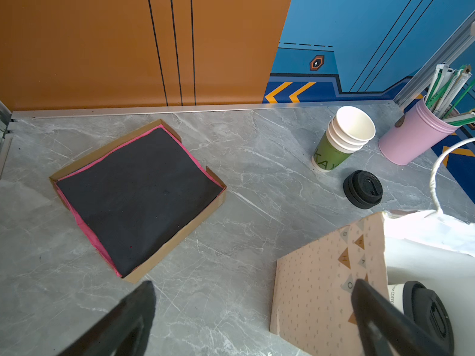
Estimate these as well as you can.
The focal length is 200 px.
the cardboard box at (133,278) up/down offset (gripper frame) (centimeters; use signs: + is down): 18
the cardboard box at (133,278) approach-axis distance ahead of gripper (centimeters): 14
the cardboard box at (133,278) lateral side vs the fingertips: left
